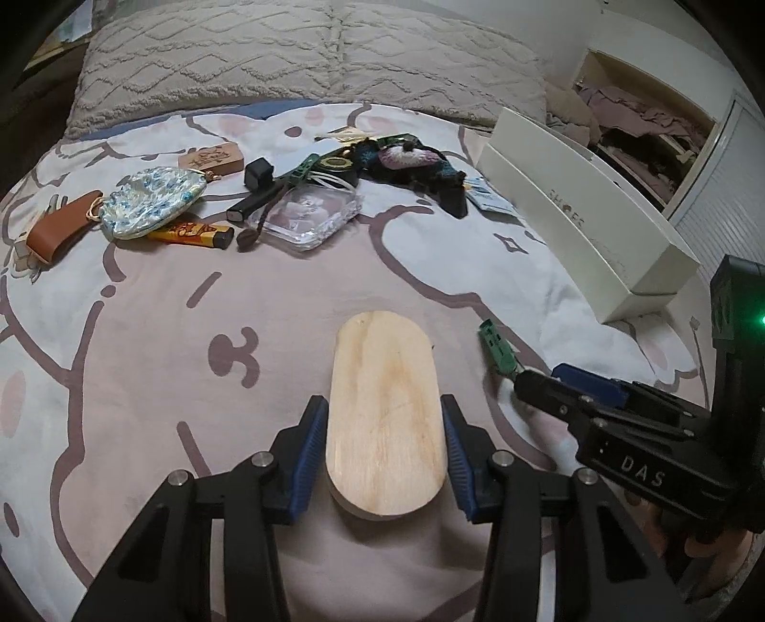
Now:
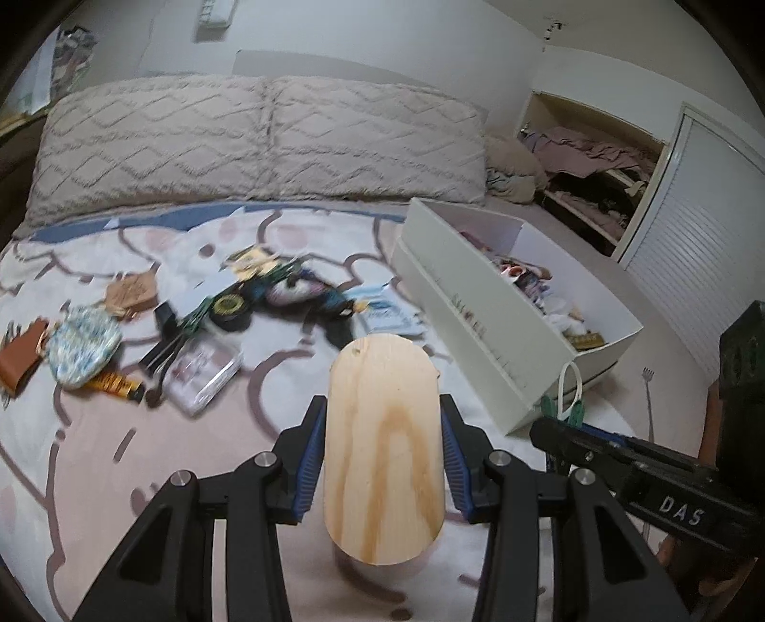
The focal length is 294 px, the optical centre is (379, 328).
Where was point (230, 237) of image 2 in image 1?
[318, 121]
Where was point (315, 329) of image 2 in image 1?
[426, 195]
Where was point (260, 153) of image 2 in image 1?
[331, 66]
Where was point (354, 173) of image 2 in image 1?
[425, 93]
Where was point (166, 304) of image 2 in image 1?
[262, 159]
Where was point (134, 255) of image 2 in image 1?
[207, 135]
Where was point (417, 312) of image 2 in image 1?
[510, 205]
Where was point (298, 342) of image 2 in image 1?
[415, 201]
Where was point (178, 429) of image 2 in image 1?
[282, 268]
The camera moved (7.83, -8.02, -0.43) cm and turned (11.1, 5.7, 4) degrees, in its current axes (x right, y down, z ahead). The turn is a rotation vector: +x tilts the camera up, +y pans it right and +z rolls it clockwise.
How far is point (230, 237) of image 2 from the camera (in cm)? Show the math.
In image 1: (318, 121)
Lens distortion: too large to triangulate
Depth by eye ~ 37.3 cm
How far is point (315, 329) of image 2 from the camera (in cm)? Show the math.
In image 1: (426, 195)
Lens distortion: too large to triangulate
Depth by eye ~ 29.6 cm
